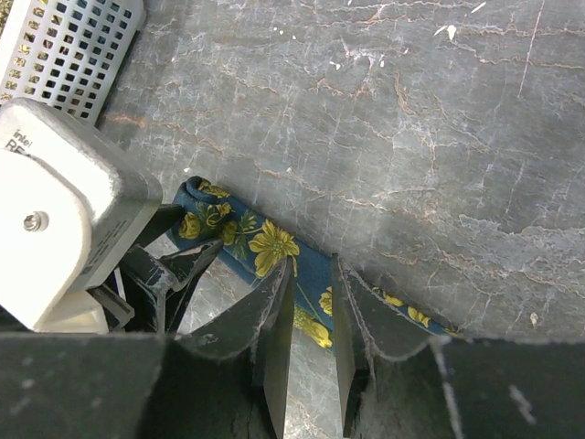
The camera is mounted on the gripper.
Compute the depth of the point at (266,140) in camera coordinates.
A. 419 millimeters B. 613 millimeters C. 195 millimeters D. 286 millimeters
D.
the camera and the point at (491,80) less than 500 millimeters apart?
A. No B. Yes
B.
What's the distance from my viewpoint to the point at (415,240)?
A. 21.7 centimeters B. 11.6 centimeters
A.
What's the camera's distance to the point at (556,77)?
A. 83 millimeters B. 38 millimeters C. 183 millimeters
C.
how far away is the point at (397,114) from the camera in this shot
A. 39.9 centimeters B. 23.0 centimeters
B.
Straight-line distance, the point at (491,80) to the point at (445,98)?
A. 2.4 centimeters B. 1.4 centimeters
A.
